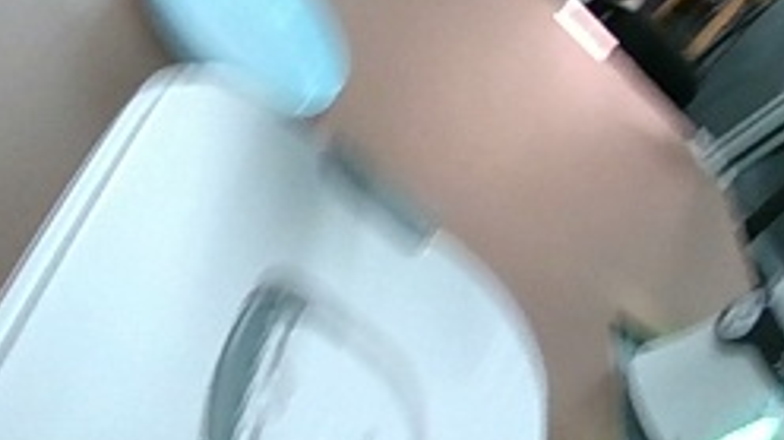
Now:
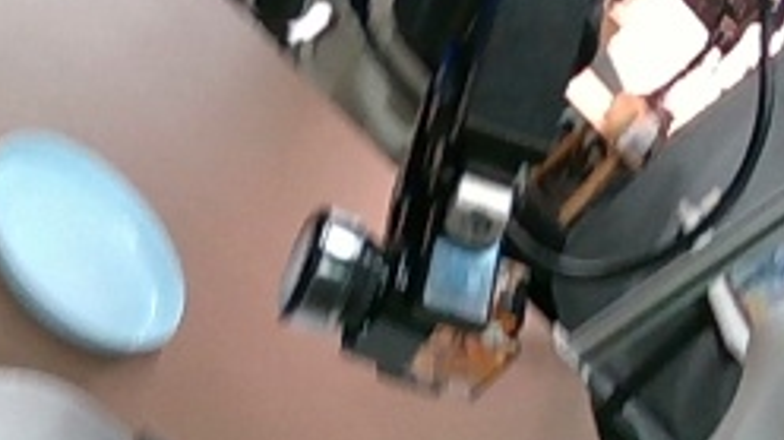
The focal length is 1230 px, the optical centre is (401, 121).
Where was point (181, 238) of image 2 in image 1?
[330, 25]
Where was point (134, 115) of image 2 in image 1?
out of view
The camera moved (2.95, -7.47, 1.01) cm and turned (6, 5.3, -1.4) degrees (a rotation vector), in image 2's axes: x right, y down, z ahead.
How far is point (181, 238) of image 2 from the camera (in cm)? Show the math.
Same point in image 1: (330, 25)
Lens distortion: small
Corrected for the turn = (330, 25) rotated by (-6, -5.3, 1.4) degrees = (216, 151)
Shift in y = 151 − 238 = -87 px
Pixels from centre = 151 − 121 = 30 px
Depth = (focal length × move down − pixels from centre × move ahead) / shift = (1230 × (-7.47) − 30 × 1.01) / (-87) = (-9188.1 − 30.3) / (-87) = -9218.4 / (-87) = 106.0 cm
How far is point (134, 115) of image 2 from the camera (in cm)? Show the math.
Same point in image 1: out of view, so can't triangulate
Depth ≈ 112.9 cm
